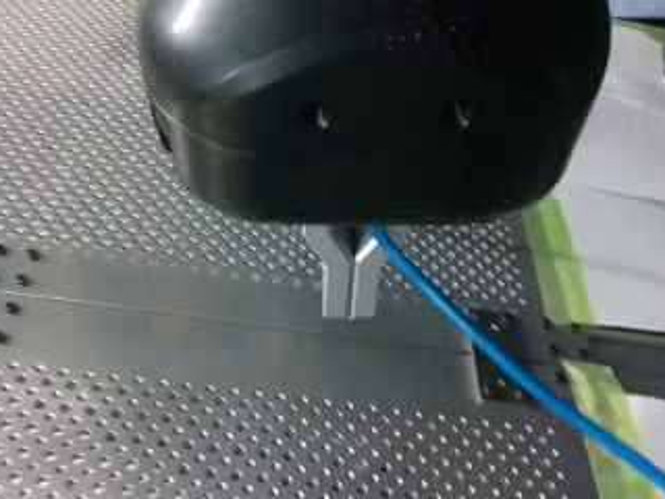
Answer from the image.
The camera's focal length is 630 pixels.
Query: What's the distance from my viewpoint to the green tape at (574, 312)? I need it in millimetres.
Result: approx. 658 millimetres
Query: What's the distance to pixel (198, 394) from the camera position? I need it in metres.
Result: approx. 0.519 metres
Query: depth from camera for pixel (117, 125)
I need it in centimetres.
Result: approx. 70.7 centimetres
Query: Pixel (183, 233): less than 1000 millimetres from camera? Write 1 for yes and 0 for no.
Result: 1
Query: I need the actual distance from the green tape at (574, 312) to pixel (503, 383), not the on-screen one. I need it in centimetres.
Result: approx. 13.4 centimetres
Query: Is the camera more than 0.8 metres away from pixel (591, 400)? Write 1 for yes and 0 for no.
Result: 0
